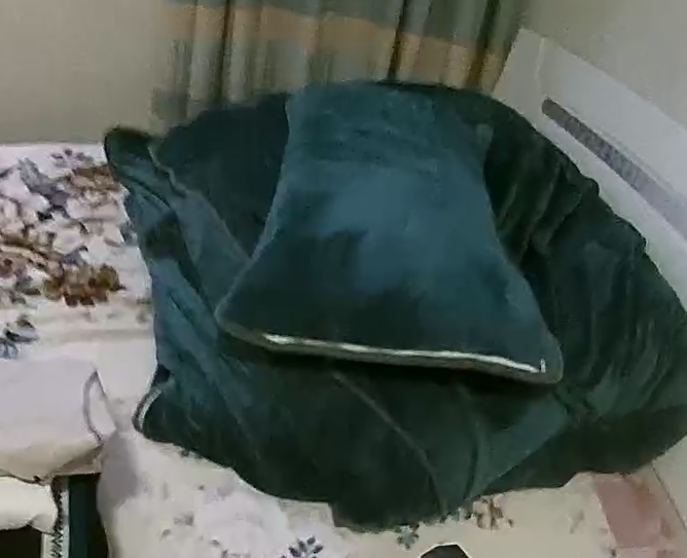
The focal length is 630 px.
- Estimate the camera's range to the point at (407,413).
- 701 mm.
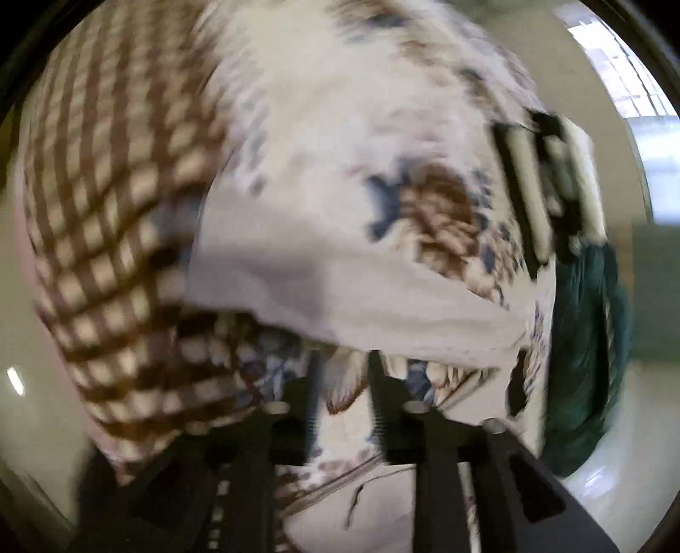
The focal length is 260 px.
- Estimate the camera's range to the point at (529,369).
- 475 mm.
